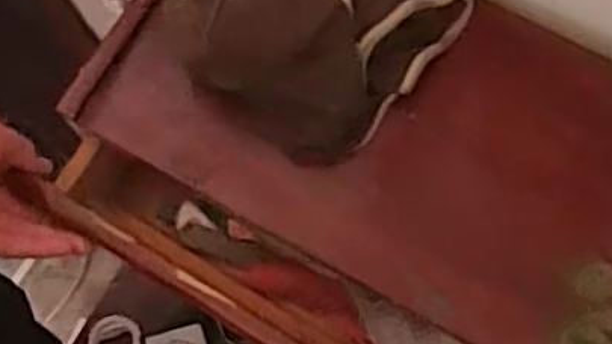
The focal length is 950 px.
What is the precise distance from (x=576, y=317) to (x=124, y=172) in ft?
1.071

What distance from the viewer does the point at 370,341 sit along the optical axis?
60.3cm

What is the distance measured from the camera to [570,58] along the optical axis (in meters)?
0.597

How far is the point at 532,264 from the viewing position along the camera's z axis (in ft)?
1.814

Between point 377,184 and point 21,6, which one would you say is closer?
point 377,184

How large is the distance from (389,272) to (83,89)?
0.222 m

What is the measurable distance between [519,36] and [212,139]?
207 millimetres

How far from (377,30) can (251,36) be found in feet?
0.243

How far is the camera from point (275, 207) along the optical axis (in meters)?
0.588

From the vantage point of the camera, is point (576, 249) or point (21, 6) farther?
point (21, 6)

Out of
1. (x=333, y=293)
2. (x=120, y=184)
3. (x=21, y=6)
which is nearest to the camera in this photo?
(x=333, y=293)

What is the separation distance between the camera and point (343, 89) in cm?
54.9

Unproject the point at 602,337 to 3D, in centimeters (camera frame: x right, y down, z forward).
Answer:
(17.1, 9.5, 54.2)

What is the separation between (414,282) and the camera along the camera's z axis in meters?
0.566

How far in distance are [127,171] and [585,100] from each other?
31.8cm

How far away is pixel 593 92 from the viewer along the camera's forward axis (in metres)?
0.586

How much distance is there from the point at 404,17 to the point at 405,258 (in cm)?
14.5

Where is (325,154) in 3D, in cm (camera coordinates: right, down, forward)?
(1.2, -1.0, 56.4)

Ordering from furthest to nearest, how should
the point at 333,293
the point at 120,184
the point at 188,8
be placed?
1. the point at 120,184
2. the point at 333,293
3. the point at 188,8

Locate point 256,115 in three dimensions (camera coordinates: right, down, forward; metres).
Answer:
(-0.030, -0.034, 0.567)

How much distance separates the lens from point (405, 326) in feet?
1.972

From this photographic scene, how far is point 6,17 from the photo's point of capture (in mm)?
930
